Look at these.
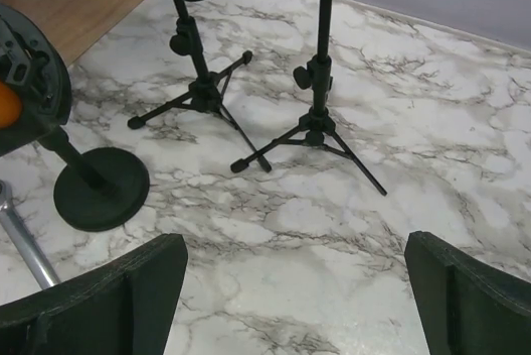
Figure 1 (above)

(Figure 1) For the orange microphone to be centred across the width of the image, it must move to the right.
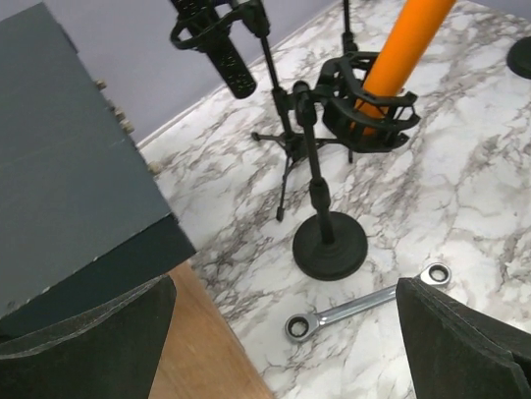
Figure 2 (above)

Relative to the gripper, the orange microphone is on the right.
